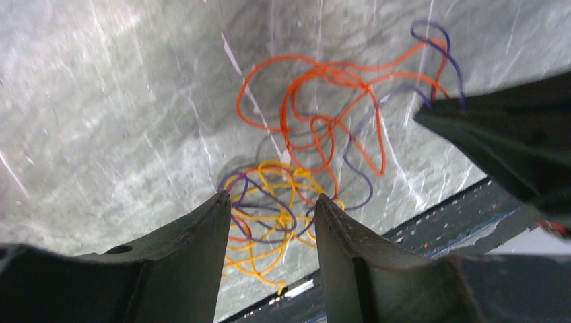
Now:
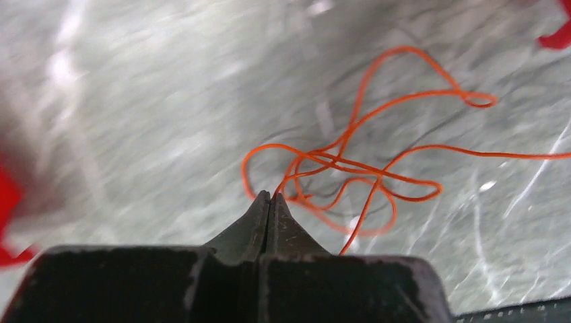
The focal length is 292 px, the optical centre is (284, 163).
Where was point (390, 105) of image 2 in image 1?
[285, 36]
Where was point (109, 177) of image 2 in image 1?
[26, 162]
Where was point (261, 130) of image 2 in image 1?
[175, 79]
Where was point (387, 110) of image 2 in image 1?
[284, 41]
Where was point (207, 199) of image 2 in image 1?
[140, 163]
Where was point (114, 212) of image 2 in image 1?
[42, 200]
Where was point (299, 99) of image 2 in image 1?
[203, 42]
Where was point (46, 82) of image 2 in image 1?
out of view
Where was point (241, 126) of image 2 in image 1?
[155, 78]
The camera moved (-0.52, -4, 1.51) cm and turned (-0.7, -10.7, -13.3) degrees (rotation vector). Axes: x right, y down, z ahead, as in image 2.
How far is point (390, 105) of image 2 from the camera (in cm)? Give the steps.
In image 1: (285, 36)
Lens distortion: small
With the camera's turn undone = (285, 36) rotated by (0.7, 10.7, 13.3) degrees = (371, 38)
Disparity in y = 38 - 105 = -67 px
Pixels from centre = 38 - 163 = -125 px
Depth = (focal length * move down - pixels from centre * move ahead) / disparity = (292 * (-4) - (-125) * 1.51) / (-67) = (-1168 - (-188.75)) / (-67) = -979.25 / (-67) = 14.6 cm
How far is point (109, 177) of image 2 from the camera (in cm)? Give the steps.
In image 1: (26, 162)
Lens distortion: small
With the camera's turn undone = (26, 162) rotated by (0.7, 10.7, 13.3) degrees = (116, 113)
Disparity in y = 113 - 177 = -64 px
Pixels from centre = 113 - 163 = -50 px
Depth = (focal length * move down - pixels from centre * move ahead) / disparity = (292 * (-4) - (-50) * 1.51) / (-64) = (-1168 - (-75.5)) / (-64) = -1092.5 / (-64) = 17.1 cm
